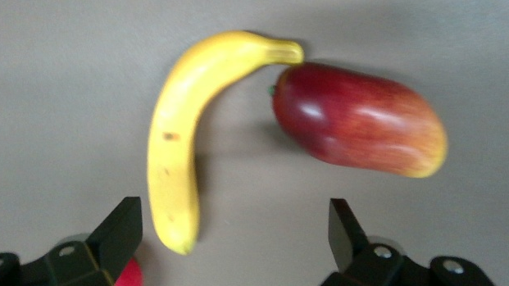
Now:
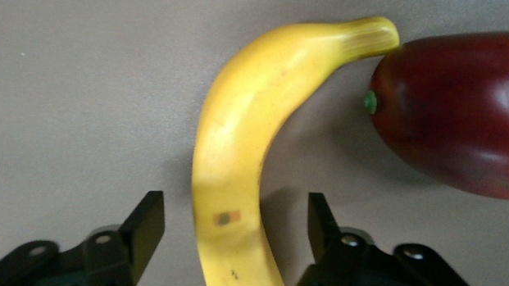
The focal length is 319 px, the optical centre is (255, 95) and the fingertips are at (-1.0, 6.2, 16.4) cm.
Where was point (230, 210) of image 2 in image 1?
[174, 133]
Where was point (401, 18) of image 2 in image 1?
[313, 45]
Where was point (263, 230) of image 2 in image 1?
[192, 152]
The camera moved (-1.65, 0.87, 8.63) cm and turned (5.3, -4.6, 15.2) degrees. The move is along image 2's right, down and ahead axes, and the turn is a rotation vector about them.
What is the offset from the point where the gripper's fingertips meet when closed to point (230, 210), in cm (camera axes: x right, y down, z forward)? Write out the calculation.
Same point in image 1: (174, 133)
Lens distortion: small
With the camera's turn undone = (174, 133) rotated by (-5.3, 4.6, -15.2) degrees = (216, 179)
Parallax in y = 179 - 210 = -31 px
Pixels from centre = 179 - 95 = 84 px
Depth = (focal length × move down - pixels from centre × move ahead) / parallax = (319 × 0.87 - 84 × 8.63) / (-31) = (277.53 - 724.92) / (-31) = -447.39 / (-31) = 14.4 cm
Right of the camera = (x - centre x) × depth / focal length = (230 - 255) × 14.4 / 319 = -1.1 cm
Down from the camera = (y - centre y) × depth / focal length = (210 - 95) × 14.4 / 319 = 5.2 cm
Offset = (right, down, depth) - fingertips = (-1.1, 5.2, 14.4) - (-1.0, 6.2, 16.4) = (-0.1, -1.0, -2.0) cm
Between the fingers? maybe
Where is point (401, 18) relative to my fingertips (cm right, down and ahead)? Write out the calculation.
Same point in image 1: (313, 45)
Lens distortion: small
With the camera's turn undone = (313, 45) rotated by (-5.3, 4.6, -15.2) degrees = (327, 57)
Parallax in x = 327 - 401 = -74 px
Pixels from centre = 327 - 255 = 72 px
Depth = (focal length × move right - pixels from centre × move ahead) / parallax = (319 × (-1.65) - 72 × 8.63) / (-74) = (-526.35 - 621.36) / (-74) = -1147.71 / (-74) = 15.5 cm
Right of the camera = (x - centre x) × depth / focal length = (401 - 255) × 15.5 / 319 = 7.1 cm
Down from the camera = (y - centre y) × depth / focal length = (18 - 95) × 15.5 / 319 = -3.7 cm
Offset = (right, down, depth) - fingertips = (7.1, -3.7, 15.5) - (-1.0, 6.2, 16.4) = (8.1, -9.9, -0.9) cm
Between the fingers? no
